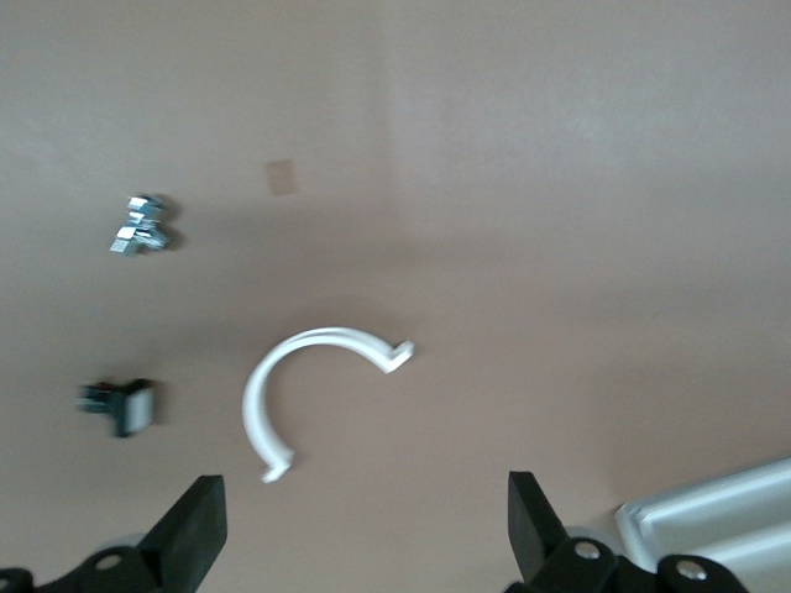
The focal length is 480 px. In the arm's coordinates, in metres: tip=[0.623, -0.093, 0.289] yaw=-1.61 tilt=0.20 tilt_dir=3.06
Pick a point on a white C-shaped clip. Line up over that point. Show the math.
White C-shaped clip: at (257, 400)
Where the gripper would land: (390, 277)
Gap right in the picture: about -0.131 m
Gap up in the picture: about -0.116 m
Picture right, in the arm's axes = (cos(yaw), sin(yaw)) = (cos(-1.61), sin(-1.61)) = (-0.039, -0.999)
Picture up, in the arm's axes = (-sin(yaw), cos(yaw)) = (0.999, -0.039)
Move = gap right * picture right + gap up * picture up = -0.131 * (-0.039, -0.999) + (-0.116) * (0.999, -0.039) = (-0.111, 0.135) m
Goal = tip + move = (0.623, -0.093) + (-0.111, 0.135) = (0.512, 0.042) m
Length of the move = sqrt((-0.111)^2 + 0.135^2) = 0.175 m
Lined up to begin with (within 0.02 m)? 0.175 >= 0.02, so no
